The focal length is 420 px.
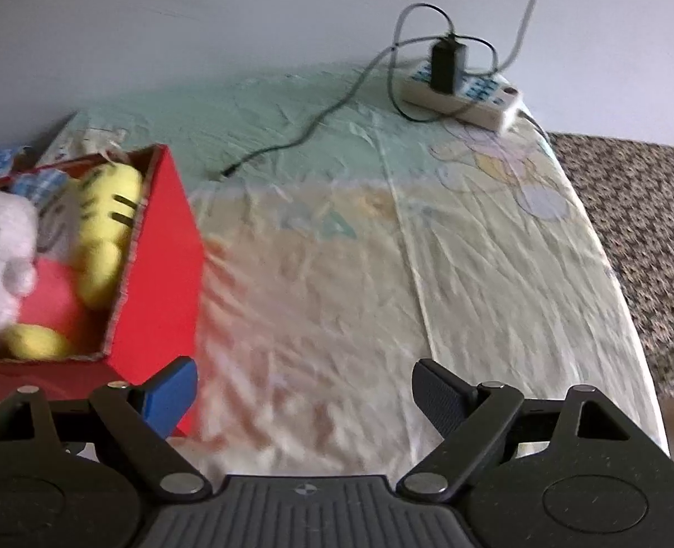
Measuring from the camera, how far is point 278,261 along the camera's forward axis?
37.2cm

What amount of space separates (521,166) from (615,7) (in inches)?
16.17

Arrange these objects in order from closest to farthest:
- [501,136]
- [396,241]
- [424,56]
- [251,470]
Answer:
[251,470]
[396,241]
[501,136]
[424,56]

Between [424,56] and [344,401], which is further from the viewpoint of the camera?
[424,56]

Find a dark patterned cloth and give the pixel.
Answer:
(670, 244)

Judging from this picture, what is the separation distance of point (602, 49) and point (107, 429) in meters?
0.816

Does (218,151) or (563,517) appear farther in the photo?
(218,151)

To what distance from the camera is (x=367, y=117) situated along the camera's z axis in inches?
20.10

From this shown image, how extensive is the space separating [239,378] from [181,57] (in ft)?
1.739

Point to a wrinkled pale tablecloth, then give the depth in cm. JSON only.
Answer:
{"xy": [419, 261], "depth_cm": 36.4}

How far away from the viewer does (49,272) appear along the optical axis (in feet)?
0.716

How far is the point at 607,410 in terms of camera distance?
74 millimetres

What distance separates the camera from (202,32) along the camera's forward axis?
1.767ft

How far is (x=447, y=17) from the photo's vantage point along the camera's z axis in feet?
1.709

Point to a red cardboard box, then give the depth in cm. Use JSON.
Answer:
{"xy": [165, 256], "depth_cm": 27.2}

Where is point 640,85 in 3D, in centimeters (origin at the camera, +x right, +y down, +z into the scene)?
(59.6, -35.3, 58.3)

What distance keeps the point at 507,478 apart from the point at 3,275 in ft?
0.926

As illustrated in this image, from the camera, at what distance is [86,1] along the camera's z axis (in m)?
0.463

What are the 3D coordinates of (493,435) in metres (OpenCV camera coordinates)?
(0.030, 0.031, 0.071)

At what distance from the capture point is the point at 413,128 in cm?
49.1

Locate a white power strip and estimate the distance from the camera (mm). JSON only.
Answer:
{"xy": [463, 94], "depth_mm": 483}
